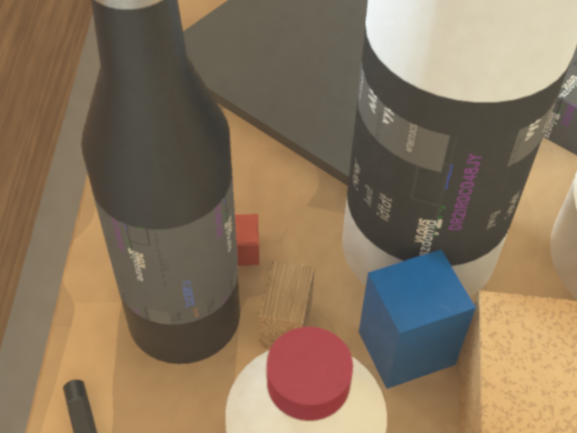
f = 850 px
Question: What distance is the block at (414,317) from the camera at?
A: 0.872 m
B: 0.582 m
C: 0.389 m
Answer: C

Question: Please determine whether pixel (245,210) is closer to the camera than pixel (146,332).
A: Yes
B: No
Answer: B

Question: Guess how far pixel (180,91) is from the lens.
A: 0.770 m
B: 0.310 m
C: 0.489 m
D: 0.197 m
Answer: B

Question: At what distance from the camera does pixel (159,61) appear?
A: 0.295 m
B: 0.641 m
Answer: A

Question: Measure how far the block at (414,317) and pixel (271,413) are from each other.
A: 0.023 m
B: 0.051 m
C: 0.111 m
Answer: C

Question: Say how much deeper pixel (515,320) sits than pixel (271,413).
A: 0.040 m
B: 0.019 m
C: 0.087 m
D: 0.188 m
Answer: C

